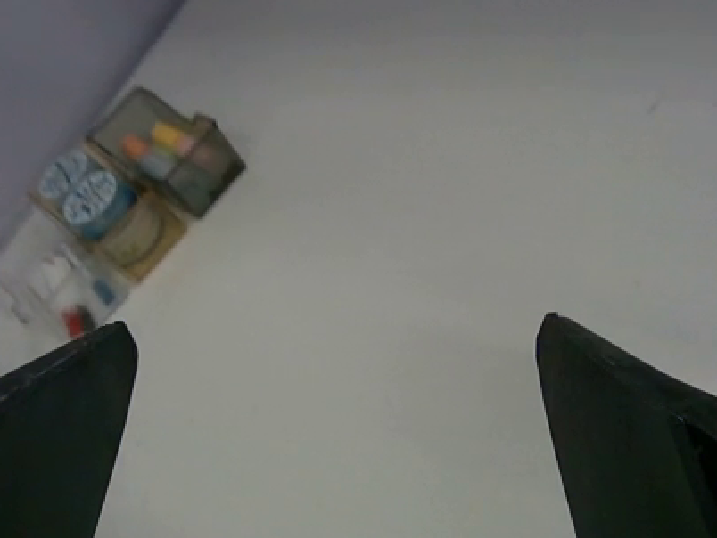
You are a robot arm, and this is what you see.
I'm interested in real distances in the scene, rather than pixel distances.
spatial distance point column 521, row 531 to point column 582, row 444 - 317 mm
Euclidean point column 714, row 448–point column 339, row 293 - 482 mm
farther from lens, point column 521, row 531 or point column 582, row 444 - point column 521, row 531
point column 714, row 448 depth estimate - 80 mm
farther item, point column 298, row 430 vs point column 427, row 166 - point column 427, row 166
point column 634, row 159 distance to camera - 515 mm
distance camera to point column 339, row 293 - 560 mm
